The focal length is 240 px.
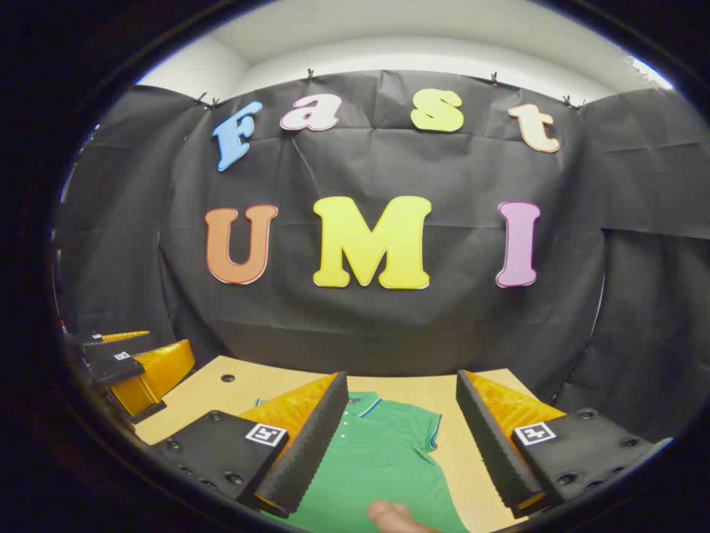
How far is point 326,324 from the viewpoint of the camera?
754 mm

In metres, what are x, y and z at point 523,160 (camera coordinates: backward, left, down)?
(-0.642, -0.604, -0.467)

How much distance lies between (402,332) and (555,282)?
23.63 inches

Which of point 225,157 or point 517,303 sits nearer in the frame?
point 517,303

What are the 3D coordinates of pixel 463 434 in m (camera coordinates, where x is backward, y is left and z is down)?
(-0.398, -0.237, 0.467)

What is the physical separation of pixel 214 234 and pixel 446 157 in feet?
2.918

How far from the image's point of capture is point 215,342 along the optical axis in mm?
807

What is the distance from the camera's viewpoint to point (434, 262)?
700 mm

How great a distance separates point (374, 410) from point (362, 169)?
0.837 metres

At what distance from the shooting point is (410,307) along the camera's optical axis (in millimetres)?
713

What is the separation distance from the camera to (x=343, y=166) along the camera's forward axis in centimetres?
74.3

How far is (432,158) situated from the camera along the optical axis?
706 millimetres

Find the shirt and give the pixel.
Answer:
(376, 466)

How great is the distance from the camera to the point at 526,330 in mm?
665

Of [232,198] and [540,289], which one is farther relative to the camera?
[232,198]

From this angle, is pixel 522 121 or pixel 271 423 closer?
pixel 271 423

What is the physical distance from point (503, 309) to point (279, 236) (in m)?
0.801

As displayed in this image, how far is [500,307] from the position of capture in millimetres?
674

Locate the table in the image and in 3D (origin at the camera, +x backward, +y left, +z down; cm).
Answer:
[251,385], at (-64.1, 36.2, 42.7)
